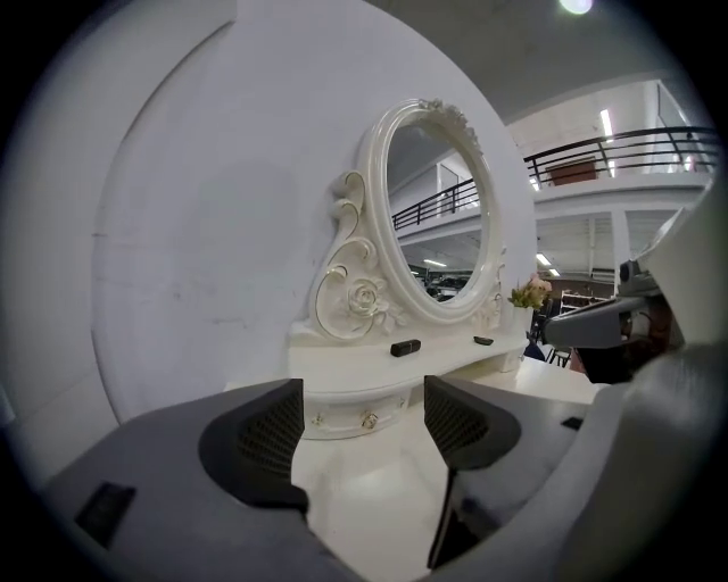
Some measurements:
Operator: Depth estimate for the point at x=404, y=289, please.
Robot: About 34.9 centimetres.
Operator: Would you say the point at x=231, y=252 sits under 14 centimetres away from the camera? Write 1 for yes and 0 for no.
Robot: 0
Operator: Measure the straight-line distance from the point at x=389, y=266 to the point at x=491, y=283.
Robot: About 42.6 centimetres.
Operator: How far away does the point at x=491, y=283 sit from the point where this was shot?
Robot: About 50.8 centimetres.
